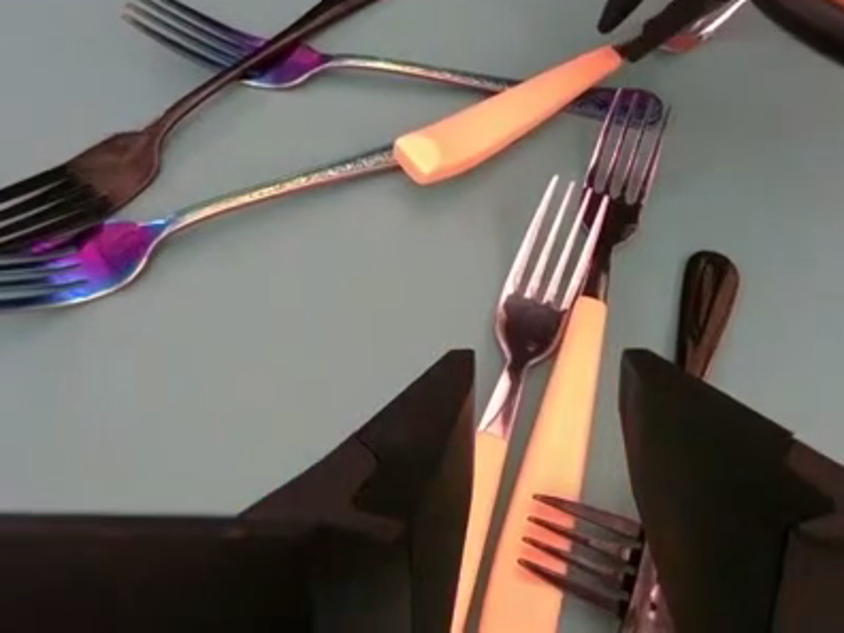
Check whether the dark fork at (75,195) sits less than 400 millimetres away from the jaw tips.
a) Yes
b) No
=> a)
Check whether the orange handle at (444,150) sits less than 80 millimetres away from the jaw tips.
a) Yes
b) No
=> b)
